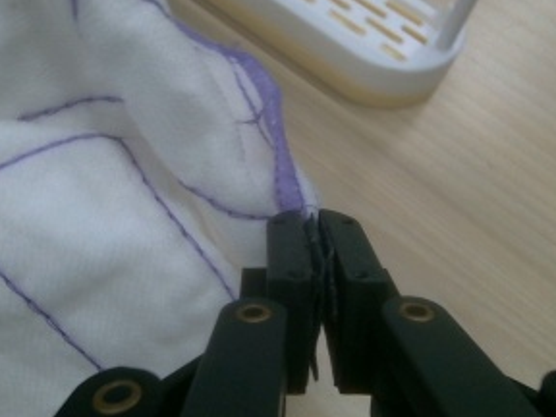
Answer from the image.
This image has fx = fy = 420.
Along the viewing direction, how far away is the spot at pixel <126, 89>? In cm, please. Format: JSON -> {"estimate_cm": 11.5}
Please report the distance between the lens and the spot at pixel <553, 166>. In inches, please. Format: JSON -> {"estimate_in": 7.6}
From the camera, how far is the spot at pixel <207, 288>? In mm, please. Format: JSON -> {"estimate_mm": 121}
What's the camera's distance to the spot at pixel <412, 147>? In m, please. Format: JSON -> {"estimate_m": 0.192}
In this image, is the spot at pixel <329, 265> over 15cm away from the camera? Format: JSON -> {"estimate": false}
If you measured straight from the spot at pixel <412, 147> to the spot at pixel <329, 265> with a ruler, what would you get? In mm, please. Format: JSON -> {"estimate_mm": 122}
